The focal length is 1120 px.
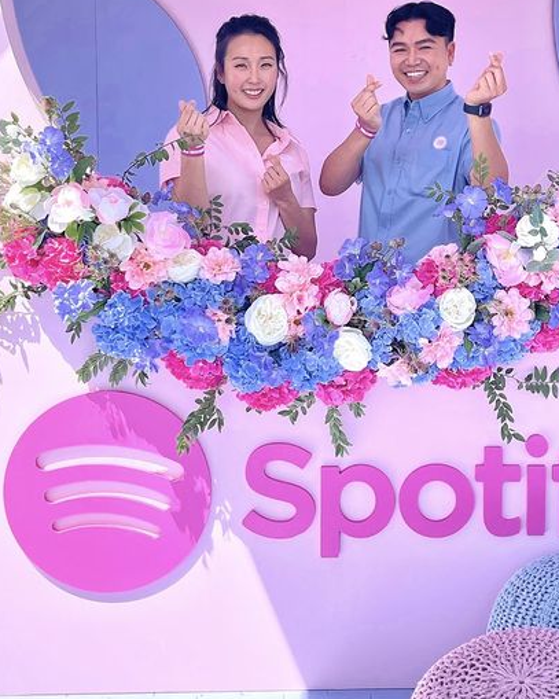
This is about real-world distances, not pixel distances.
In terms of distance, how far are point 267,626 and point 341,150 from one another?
1601mm

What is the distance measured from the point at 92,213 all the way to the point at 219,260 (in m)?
0.31

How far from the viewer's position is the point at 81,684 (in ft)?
10.4

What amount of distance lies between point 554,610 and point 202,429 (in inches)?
38.1

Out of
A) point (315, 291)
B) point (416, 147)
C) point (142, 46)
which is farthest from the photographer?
point (142, 46)

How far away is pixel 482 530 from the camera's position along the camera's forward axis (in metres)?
3.08

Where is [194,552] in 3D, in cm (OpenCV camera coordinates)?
(-23, 54, 309)

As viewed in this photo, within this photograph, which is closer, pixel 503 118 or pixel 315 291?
pixel 315 291

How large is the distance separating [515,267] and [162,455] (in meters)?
1.07

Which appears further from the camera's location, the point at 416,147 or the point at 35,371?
the point at 416,147

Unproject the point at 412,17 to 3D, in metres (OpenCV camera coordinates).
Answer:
(0.51, -1.28, 4.23)

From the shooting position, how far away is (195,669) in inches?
124

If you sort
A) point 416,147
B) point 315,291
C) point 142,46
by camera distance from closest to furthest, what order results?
point 315,291 → point 416,147 → point 142,46

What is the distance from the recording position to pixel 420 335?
8.73ft

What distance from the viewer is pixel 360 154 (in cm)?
390

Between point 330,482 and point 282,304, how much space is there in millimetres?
616

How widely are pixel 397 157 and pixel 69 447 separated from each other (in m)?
1.62

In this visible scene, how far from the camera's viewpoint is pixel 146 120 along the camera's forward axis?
18.0 ft

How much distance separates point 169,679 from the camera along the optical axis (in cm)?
316

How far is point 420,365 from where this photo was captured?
2727 millimetres

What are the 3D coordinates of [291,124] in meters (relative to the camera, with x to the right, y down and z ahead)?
(0.06, -1.11, 5.48)

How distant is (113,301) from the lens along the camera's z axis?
2.69m

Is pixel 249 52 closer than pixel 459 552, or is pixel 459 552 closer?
pixel 459 552
